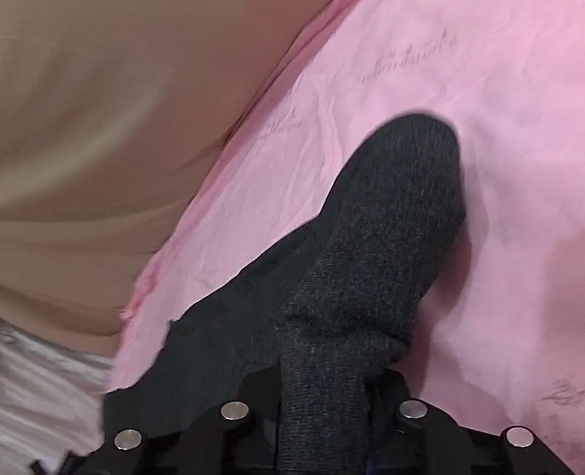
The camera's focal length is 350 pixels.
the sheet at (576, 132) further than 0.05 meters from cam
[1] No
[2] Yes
2
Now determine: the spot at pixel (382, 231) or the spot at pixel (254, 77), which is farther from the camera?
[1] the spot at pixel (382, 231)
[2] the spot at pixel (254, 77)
2
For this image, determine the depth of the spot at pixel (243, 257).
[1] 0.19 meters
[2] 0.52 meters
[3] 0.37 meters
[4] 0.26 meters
3
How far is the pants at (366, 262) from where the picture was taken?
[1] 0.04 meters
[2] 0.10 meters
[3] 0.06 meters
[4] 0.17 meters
2
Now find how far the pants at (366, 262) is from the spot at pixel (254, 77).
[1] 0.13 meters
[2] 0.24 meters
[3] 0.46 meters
3
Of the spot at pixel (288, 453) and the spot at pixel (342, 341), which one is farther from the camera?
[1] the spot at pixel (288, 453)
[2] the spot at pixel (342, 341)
2
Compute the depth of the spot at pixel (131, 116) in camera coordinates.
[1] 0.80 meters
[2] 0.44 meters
2
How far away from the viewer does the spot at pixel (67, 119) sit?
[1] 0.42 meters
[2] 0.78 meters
1
